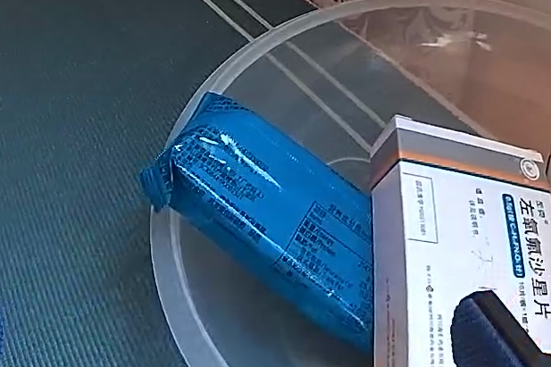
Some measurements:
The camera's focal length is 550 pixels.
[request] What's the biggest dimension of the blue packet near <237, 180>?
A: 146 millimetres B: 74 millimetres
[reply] B: 74 millimetres
